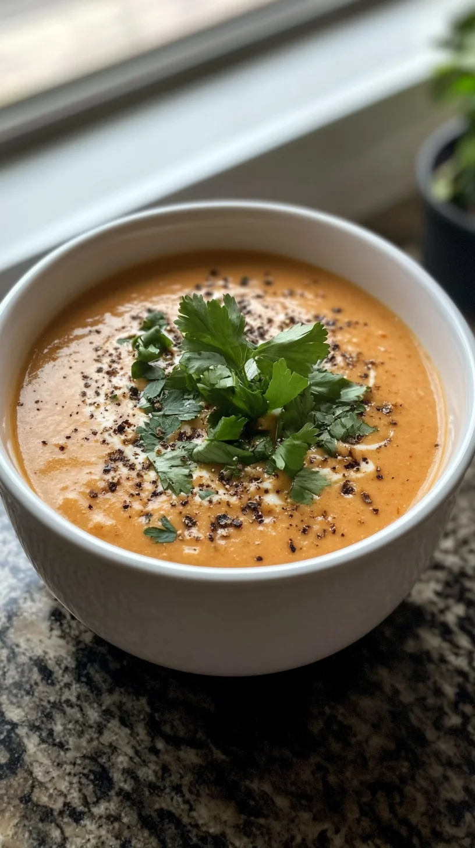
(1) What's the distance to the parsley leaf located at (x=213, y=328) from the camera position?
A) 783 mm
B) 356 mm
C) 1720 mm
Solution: B) 356 mm
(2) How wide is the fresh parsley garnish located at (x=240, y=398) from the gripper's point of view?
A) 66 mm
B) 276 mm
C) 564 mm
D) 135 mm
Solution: A) 66 mm
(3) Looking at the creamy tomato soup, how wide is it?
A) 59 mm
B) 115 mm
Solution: B) 115 mm
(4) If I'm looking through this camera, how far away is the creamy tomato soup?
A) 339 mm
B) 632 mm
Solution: A) 339 mm
